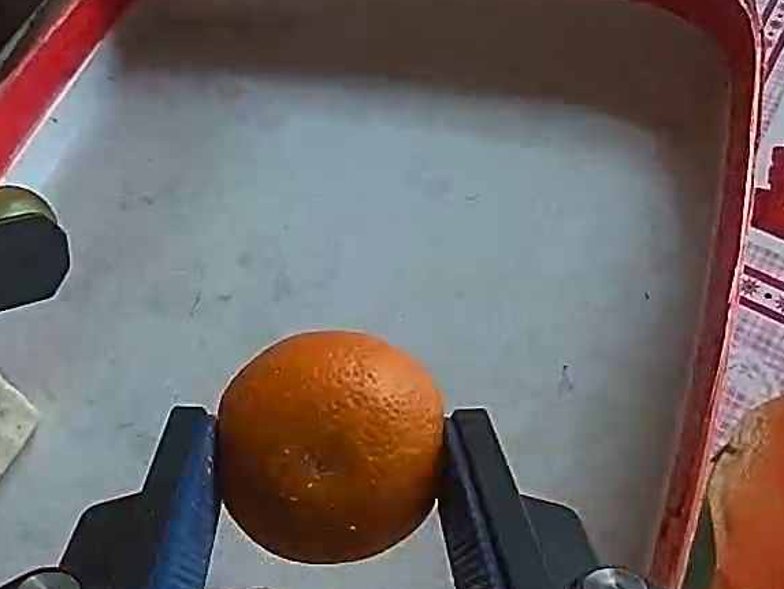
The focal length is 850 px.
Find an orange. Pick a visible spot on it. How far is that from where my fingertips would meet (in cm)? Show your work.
Where the fingertips would meet: at (330, 447), depth ~ 12.9 cm
Orange: at (327, 423), depth ~ 11.1 cm
Ahead = object depth - fingertip depth = 11.1 - 12.9 = -1.8 cm
Right of the fingertips ~ -0.1 cm
Down from the fingertips ~ -0.8 cm
Total distance = sqrt(ahead**2 + right**2 + down**2) = sqrt((-1.8)**2 + (-0.1)**2 + (-0.8)**2) = 2.0 cm
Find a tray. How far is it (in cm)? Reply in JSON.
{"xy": [487, 158], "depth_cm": 21.0}
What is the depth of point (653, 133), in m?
0.198
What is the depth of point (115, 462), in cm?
18.5
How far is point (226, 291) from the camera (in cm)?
20.8
